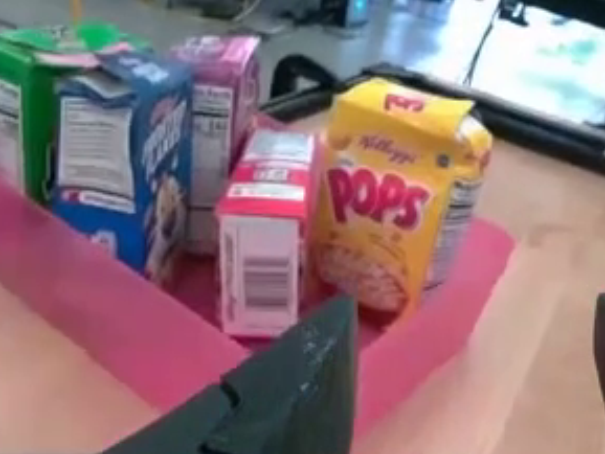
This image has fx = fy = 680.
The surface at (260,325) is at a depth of 352 mm.
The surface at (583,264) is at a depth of 492 mm.
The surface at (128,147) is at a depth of 303 mm.
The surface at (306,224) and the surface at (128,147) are 86 mm apart.
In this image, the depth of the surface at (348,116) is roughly 346 mm.
